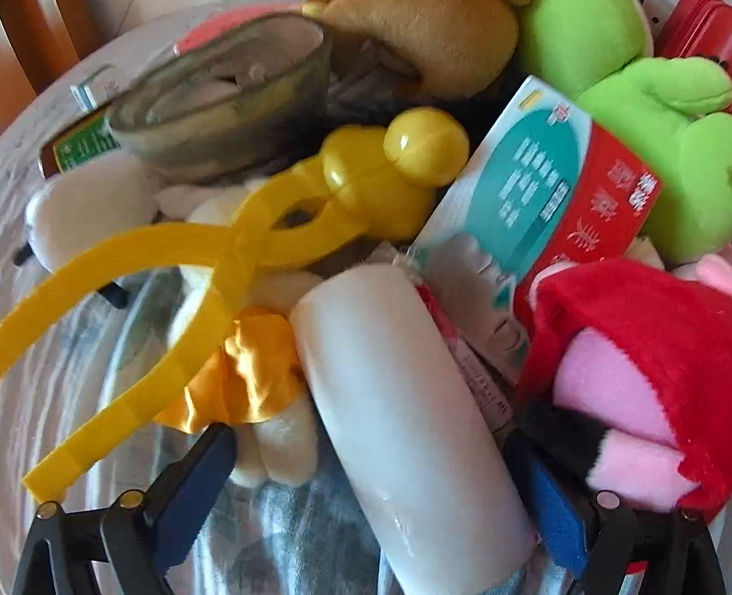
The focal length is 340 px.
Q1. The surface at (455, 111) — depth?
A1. About 0.157 metres

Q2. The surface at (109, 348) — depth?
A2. About 0.119 metres

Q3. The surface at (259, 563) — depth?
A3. About 0.090 metres

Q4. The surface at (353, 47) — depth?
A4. About 0.136 metres

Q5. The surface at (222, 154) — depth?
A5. About 0.119 metres

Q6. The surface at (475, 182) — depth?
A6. About 0.115 metres

